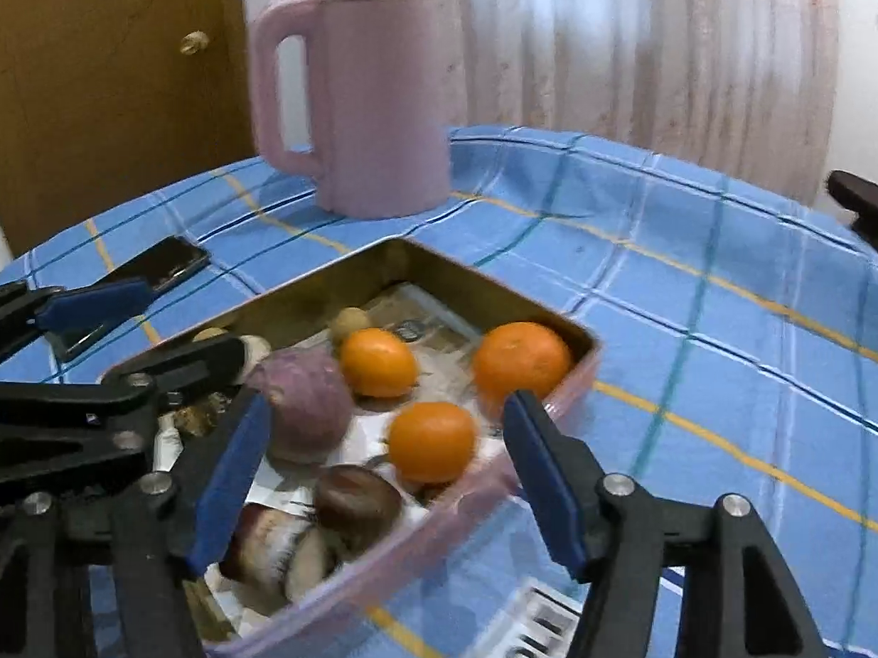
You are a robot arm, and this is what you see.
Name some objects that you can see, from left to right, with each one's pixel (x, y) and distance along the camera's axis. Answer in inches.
1. purple onion: [310, 398]; 6.5 in
2. small green round fruit: [349, 320]; 9.6 in
3. brown chestnut: [355, 505]; 5.0 in
4. orange fruit: [375, 362]; 8.1 in
5. orange fruit: [429, 443]; 6.3 in
6. orange fruit: [512, 357]; 7.4 in

